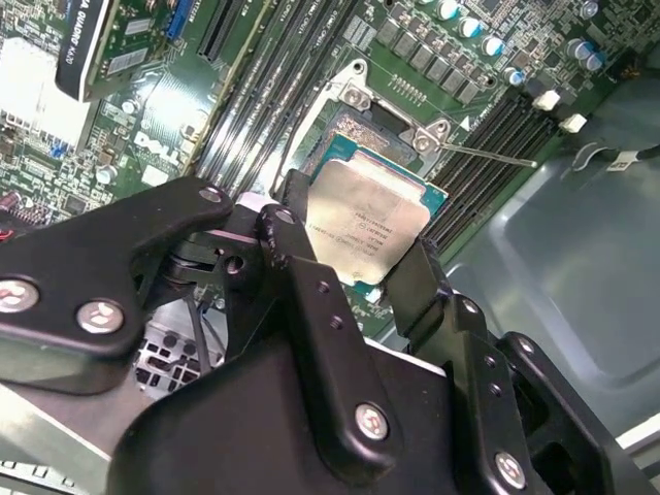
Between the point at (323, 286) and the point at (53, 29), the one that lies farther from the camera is the point at (53, 29).
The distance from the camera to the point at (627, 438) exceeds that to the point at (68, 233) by 5.9 centimetres.
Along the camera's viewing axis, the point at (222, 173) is 24.0 centimetres out.
